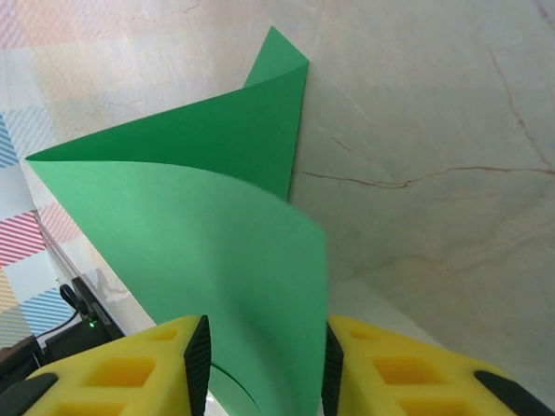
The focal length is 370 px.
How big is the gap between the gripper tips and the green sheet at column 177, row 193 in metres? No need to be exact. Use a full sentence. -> The Euclidean distance from the gripper fingertips to the green sheet at column 177, row 193 is 0.04 m.
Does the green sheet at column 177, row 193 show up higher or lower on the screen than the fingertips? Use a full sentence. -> The green sheet at column 177, row 193 is higher in the 2D image.
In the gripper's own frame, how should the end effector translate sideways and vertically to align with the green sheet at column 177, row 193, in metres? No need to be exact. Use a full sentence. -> The in-plane displacement from the gripper axis to the green sheet at column 177, row 193 amounts to 0.02 m to the left and 0.04 m up.
